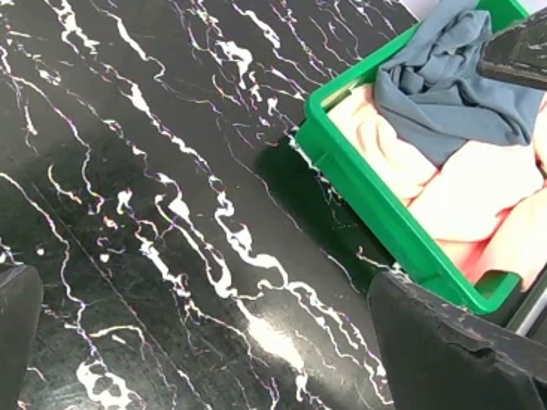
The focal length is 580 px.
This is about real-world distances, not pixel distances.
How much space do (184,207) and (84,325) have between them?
132 millimetres

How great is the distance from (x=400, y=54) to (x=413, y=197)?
14.5 centimetres

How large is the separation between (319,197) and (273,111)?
0.098 meters

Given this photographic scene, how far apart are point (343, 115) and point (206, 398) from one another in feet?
0.995

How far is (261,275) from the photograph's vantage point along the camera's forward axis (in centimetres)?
50.1

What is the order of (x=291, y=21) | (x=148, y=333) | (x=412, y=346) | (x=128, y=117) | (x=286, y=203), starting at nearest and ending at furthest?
1. (x=412, y=346)
2. (x=148, y=333)
3. (x=128, y=117)
4. (x=286, y=203)
5. (x=291, y=21)

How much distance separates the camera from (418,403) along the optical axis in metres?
0.122

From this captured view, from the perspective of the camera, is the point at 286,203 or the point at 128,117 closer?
the point at 128,117

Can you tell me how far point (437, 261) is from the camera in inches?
20.30

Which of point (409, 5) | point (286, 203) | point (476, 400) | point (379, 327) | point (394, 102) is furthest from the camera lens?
point (409, 5)

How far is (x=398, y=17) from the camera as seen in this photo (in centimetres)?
72.7

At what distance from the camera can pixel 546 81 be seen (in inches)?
10.13

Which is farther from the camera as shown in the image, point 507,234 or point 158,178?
point 507,234

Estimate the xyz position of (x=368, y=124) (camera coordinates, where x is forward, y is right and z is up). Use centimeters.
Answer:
(59.0, 9.3, 7.9)

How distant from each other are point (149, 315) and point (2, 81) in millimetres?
232

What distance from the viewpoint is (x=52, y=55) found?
19.56 inches

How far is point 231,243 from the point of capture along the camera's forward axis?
0.500m

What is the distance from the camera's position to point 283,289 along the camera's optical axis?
1.656 ft

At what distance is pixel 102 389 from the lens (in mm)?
406

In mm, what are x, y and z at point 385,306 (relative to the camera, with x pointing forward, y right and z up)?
(145, 27, -25)

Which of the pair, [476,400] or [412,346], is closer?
[476,400]

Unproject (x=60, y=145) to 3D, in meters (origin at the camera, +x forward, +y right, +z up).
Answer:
(0.466, -0.177, 0.049)

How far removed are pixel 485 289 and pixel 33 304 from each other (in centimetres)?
47.0
